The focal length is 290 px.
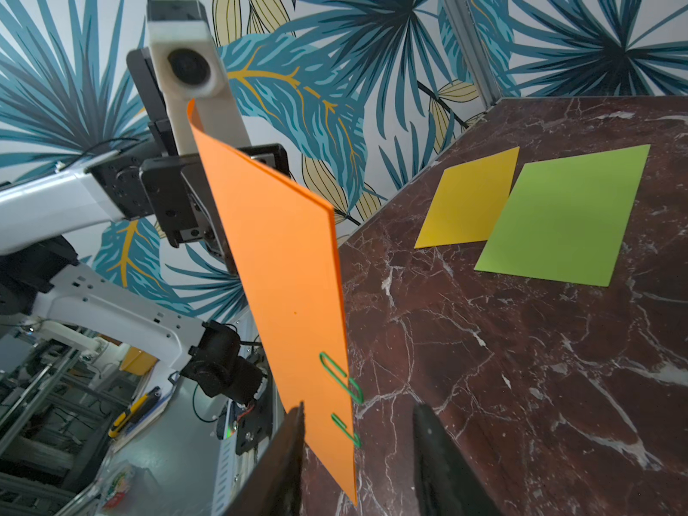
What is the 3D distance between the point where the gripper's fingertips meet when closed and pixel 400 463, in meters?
0.274

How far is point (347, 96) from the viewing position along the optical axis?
66.3cm

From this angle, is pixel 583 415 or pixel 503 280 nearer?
pixel 583 415

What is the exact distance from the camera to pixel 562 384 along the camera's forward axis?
0.856 feet

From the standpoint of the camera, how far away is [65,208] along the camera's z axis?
30.8cm

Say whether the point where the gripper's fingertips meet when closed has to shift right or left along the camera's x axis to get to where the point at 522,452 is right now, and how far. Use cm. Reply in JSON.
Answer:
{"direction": "right", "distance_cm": 15.3}

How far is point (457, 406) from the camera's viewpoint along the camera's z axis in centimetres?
30.9

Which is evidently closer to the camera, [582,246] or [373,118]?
[582,246]

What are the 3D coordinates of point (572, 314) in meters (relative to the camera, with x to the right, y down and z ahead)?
(0.238, 0.055, 0.290)

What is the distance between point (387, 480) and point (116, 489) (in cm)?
63.1

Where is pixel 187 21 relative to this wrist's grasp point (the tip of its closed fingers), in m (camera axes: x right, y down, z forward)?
(-0.090, -0.169, 0.064)

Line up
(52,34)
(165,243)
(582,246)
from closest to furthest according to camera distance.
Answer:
1. (582,246)
2. (52,34)
3. (165,243)

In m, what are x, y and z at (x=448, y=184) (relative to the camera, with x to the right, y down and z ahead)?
(0.213, -0.140, 0.576)

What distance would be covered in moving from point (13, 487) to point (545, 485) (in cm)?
257.4

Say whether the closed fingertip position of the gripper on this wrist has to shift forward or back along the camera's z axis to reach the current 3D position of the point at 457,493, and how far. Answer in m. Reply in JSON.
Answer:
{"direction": "back", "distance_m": 0.035}

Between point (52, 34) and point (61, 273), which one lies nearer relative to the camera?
point (61, 273)

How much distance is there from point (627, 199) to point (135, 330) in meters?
0.655

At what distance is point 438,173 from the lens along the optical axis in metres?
0.630

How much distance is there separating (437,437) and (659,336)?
294mm

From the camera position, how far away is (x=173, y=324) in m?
0.452

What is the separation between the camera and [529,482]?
0.776 ft

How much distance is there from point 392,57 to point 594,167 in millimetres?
470

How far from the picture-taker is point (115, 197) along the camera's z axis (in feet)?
0.959

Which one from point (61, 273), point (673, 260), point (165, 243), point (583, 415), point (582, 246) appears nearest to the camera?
point (583, 415)

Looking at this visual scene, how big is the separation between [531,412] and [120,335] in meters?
0.515

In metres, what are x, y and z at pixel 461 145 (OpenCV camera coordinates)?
(0.266, -0.236, 0.640)

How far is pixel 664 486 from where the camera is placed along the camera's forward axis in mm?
190
